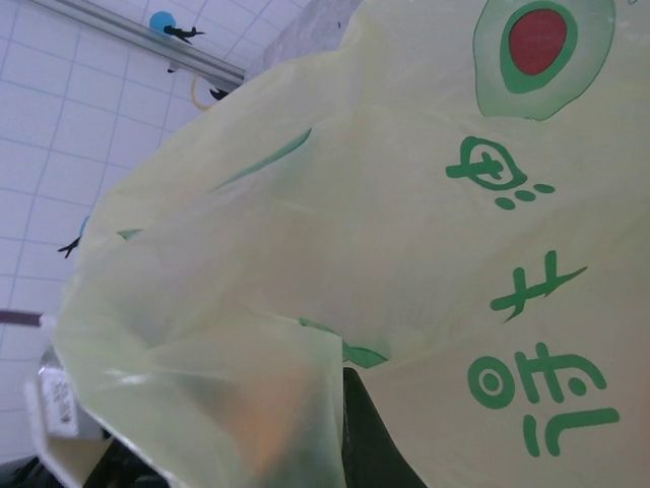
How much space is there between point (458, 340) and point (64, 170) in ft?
2.369

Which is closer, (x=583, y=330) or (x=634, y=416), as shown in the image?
(x=634, y=416)

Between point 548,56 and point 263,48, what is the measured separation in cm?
62.1

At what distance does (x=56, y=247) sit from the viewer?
0.667m

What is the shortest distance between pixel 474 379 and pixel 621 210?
0.109 metres

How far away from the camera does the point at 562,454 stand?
0.589ft

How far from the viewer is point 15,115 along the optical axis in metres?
0.640

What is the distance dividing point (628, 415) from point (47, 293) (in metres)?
0.775

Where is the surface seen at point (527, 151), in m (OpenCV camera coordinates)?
(0.110, -0.051, 0.218)

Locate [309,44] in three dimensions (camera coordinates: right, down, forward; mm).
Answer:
(-27, -274, 541)

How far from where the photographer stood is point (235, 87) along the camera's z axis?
0.824 meters

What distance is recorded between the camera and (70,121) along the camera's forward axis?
0.679 meters

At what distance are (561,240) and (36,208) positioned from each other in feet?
2.483

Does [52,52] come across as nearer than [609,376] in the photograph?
No

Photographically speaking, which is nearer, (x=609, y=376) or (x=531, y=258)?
(x=609, y=376)

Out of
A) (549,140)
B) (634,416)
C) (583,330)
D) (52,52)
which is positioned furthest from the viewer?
(52,52)

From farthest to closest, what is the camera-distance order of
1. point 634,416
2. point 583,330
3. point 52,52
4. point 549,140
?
1. point 52,52
2. point 549,140
3. point 583,330
4. point 634,416

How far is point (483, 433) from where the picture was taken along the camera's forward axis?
0.191m

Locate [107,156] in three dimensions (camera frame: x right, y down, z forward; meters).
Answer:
(-0.399, -0.159, 0.709)

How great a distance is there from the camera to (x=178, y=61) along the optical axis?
75.9cm

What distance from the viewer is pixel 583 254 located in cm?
19.8

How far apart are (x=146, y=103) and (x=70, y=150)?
16.1cm

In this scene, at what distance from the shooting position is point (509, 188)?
21.5cm
